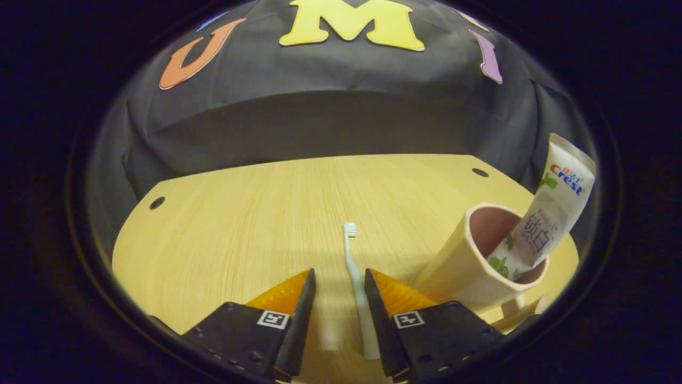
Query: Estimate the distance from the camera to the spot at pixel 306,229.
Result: 8.1 inches.
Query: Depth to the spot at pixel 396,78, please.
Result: Around 11.5 inches.
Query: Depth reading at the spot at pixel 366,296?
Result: I'd estimate 4.9 inches.
